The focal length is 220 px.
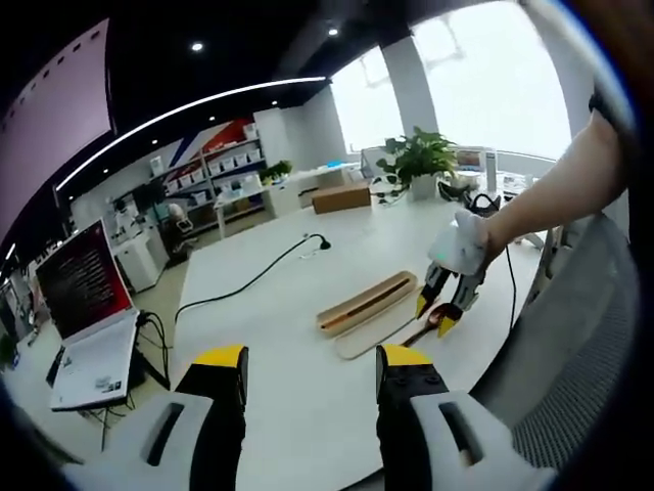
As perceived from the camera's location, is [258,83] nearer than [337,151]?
Yes

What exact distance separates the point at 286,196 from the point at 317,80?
129.98 inches

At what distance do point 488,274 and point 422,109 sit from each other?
2.88 m

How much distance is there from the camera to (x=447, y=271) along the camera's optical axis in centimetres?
30.1

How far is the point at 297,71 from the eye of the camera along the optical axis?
134.00 inches

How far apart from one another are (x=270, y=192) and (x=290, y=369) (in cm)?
295.6

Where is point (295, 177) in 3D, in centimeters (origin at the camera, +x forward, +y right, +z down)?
(338.5, -38.1, -114.7)

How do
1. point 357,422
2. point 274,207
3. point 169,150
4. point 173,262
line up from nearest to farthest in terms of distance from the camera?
point 357,422 → point 274,207 → point 173,262 → point 169,150

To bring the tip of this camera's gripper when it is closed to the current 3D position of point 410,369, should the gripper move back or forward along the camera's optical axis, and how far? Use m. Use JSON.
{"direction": "back", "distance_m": 0.045}

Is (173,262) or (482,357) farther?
(173,262)

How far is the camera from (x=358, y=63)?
2908mm

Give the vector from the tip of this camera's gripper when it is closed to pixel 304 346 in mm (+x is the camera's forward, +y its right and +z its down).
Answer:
(251, -26, 134)

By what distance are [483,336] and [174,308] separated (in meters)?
2.89

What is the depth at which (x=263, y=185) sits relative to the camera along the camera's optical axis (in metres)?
3.34

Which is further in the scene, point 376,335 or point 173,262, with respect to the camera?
point 173,262

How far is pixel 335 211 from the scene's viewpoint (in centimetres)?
110.5

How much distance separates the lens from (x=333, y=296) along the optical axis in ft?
1.62

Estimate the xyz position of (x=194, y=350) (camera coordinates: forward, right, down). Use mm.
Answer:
(401, -290, 238)

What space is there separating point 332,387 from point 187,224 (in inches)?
189.42

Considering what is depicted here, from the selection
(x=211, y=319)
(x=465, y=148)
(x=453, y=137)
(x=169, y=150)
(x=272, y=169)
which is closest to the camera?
(x=211, y=319)

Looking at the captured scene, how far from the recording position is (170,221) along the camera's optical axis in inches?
148.42

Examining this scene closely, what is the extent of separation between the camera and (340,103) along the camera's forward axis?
392.9 centimetres

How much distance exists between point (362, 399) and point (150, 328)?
2736mm

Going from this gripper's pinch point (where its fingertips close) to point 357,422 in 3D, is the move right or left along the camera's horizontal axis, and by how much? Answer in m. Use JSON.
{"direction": "right", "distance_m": 0.054}

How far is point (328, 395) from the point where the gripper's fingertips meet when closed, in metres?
0.23

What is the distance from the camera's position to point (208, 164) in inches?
193.54

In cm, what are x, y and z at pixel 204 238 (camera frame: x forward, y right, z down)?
(440.0, -258.3, -20.3)
